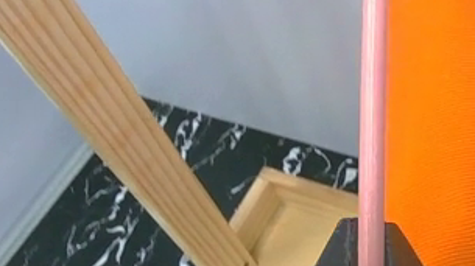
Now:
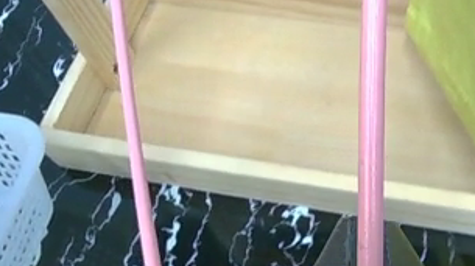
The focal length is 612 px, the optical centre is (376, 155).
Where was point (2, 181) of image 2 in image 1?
out of view
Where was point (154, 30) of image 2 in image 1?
[279, 238]
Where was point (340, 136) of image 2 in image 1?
out of view
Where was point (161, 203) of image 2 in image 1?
out of view
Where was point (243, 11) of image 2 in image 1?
hidden
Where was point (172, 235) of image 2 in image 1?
out of view
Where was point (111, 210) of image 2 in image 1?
out of view
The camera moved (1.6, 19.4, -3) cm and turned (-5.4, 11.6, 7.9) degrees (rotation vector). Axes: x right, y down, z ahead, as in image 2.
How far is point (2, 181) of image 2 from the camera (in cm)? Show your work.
Match in image 1: out of view, so can't triangulate
Depth ≈ 57.7 cm
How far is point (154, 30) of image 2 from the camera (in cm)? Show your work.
Match in image 1: (279, 238)
Lens distortion: small
Without the rotation = (279, 238) rotated by (5.4, -11.6, -7.9) degrees = (157, 204)
Parallax in y = 204 - 30 = 174 px
Pixels from centre = 204 - 155 = 49 px
Depth = (focal length · move down - pixels from centre · move ahead) / parallax = (612 · 19.4 - 49 · (-3)) / 174 = (11872.8 - (-147)) / 174 = 12019.8 / 174 = 69.1 cm
